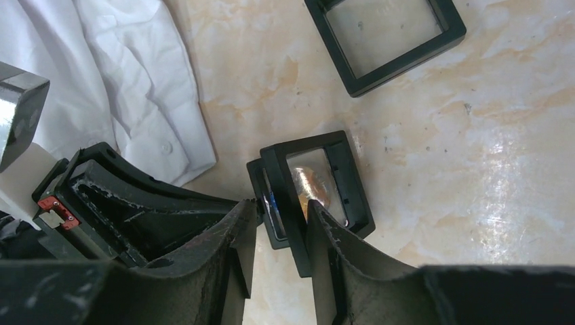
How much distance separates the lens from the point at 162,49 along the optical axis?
0.239 metres

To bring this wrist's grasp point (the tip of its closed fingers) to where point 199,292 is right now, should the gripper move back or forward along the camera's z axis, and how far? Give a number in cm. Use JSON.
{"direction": "back", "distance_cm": 9.6}

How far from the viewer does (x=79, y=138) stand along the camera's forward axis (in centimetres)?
25.8

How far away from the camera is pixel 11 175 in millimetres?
140

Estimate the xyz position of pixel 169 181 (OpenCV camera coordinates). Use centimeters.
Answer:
(-10.6, 1.5, 26.2)

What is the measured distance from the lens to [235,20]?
0.227 metres

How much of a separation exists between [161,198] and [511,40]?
8.87 inches

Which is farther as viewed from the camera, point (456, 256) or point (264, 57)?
point (264, 57)

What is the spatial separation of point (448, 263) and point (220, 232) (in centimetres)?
15.7

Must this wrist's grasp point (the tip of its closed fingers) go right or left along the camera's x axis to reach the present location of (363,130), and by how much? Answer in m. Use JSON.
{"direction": "right", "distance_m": 0.055}

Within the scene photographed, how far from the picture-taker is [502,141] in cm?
16.8

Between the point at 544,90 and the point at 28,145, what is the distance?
0.278 m

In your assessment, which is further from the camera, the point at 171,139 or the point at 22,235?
the point at 171,139

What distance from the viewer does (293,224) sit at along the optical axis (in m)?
0.146

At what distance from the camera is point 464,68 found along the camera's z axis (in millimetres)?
171

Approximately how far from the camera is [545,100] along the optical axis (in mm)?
158

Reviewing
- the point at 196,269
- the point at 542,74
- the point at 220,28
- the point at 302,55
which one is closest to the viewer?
the point at 196,269

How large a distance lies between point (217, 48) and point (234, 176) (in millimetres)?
105

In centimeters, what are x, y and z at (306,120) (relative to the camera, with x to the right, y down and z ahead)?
(1.3, -3.2, 21.3)

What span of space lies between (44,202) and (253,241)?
10.3 centimetres

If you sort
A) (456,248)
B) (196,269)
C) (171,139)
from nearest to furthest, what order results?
(196,269) < (456,248) < (171,139)

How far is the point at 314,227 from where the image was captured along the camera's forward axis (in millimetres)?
116

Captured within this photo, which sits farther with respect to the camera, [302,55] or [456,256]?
[302,55]

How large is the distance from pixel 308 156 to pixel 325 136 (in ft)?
0.088

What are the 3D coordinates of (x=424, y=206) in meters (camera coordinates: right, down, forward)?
(0.088, 0.027, 0.187)

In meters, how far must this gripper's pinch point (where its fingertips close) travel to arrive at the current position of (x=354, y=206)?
0.064

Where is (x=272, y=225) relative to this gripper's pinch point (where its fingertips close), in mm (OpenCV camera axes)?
(-8, 25, 71)
